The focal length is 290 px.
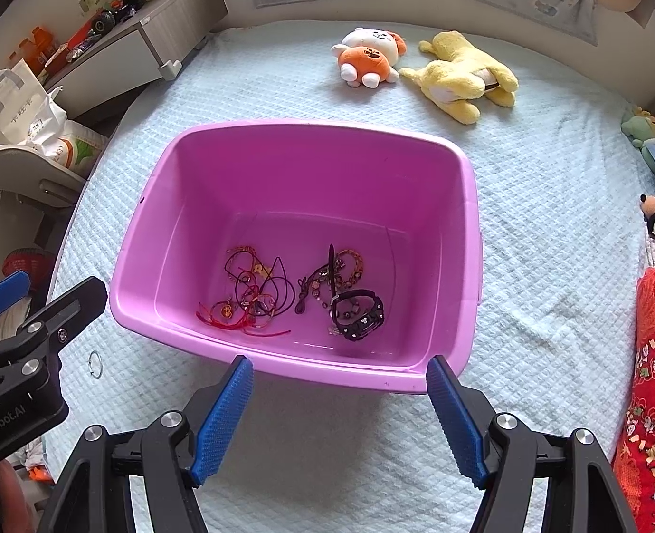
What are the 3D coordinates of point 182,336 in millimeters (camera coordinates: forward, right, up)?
(229, -128, -59)

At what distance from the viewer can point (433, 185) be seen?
315 mm

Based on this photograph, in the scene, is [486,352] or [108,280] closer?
[486,352]

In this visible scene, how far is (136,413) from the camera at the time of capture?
38.1 centimetres

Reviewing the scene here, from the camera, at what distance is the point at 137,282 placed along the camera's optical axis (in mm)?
285

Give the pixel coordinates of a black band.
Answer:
[360, 313]

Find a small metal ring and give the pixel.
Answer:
(95, 364)

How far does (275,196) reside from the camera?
0.425m

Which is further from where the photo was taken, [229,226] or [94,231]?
[94,231]

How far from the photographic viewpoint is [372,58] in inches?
19.44

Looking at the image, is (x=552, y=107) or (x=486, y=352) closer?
(x=486, y=352)

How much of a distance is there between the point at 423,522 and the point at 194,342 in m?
0.406

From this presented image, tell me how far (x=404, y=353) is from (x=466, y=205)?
8.08 inches

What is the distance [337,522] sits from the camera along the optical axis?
0.305 metres

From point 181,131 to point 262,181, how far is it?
0.372 metres

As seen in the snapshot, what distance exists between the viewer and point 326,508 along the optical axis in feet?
1.031

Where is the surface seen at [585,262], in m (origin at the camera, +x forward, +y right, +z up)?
(0.392, 0.485, 0.023)

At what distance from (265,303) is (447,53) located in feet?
2.343

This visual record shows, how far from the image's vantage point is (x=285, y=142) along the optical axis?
1.049ft
